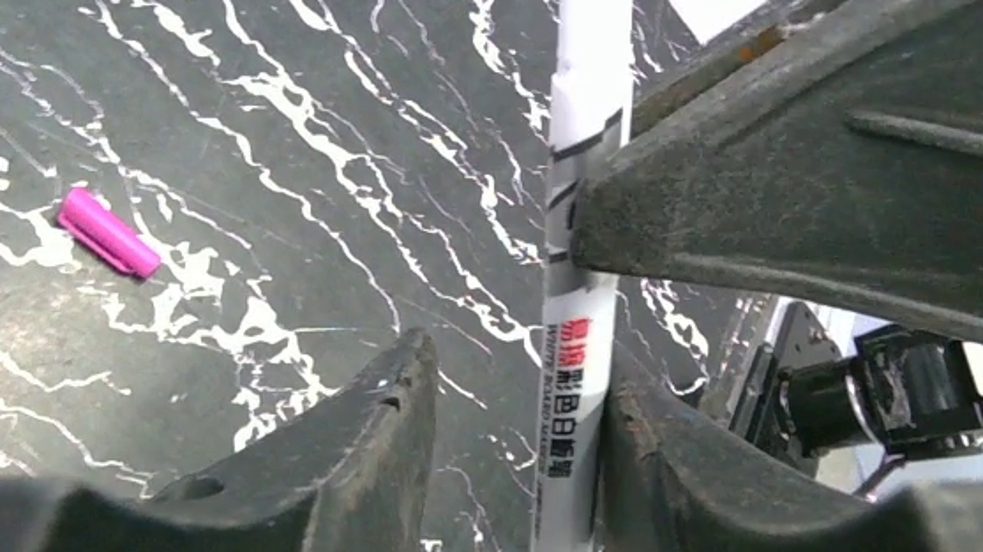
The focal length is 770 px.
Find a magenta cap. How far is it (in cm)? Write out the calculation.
Pixel: (85, 217)
Edges: (64, 200), (151, 274)
Size in pixels = sqrt((151 - 64)**2 + (274 - 200)**2) = 114 px
True size ~ 4.1 cm
Distance from the camera = focal length * true size / size in pixels = 770 * 4.1 / 114 = 27.7 cm
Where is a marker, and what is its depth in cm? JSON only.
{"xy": [593, 55], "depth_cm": 9.0}
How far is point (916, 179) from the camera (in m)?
0.09
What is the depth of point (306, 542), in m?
0.06
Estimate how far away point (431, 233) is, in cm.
40.6
